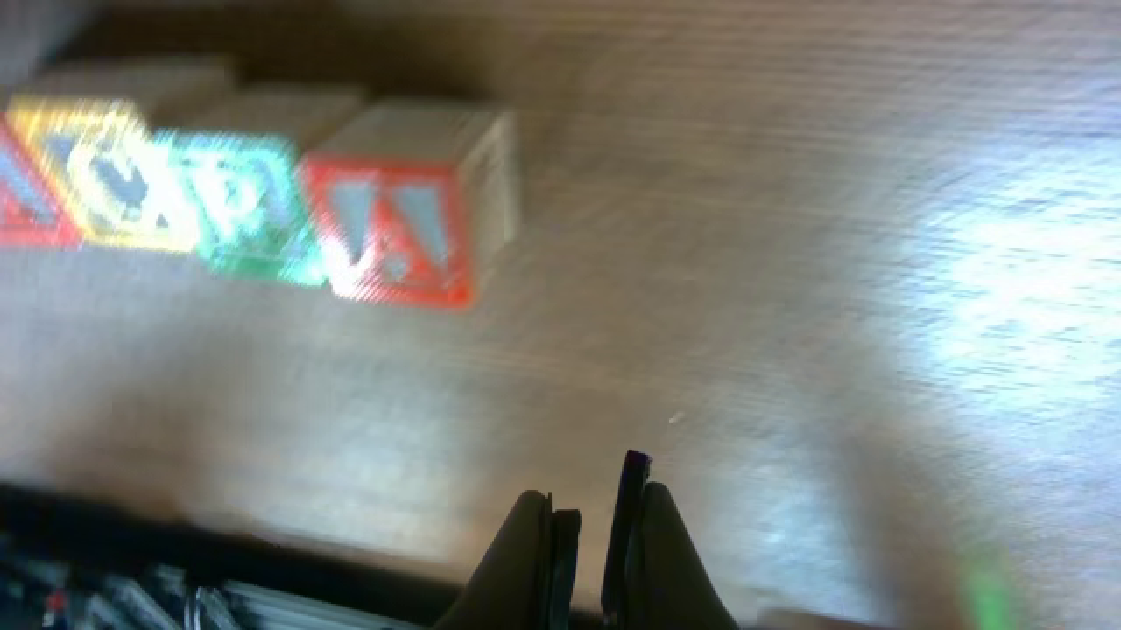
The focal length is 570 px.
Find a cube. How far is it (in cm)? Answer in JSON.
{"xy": [410, 181], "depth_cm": 9.9}
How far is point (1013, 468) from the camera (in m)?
0.147
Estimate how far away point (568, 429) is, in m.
0.177
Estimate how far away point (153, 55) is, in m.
0.128
